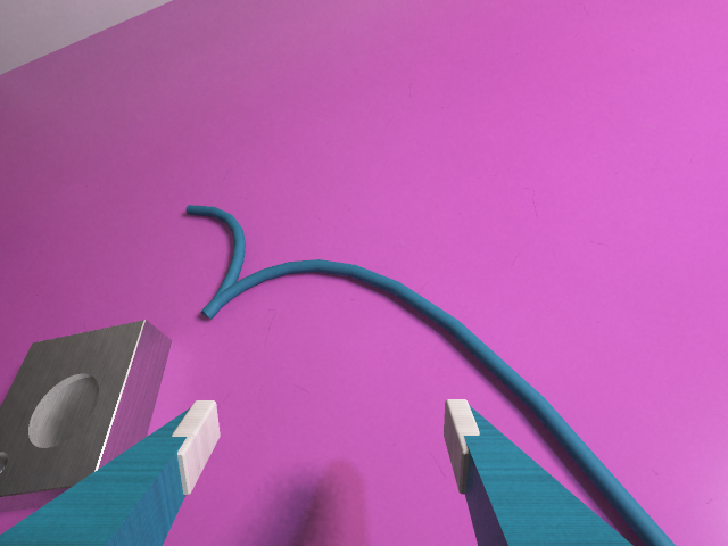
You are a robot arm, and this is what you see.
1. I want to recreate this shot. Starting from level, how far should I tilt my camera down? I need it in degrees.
About 50°
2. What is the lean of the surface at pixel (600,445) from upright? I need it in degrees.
About 90°
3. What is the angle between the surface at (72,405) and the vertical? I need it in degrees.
About 90°
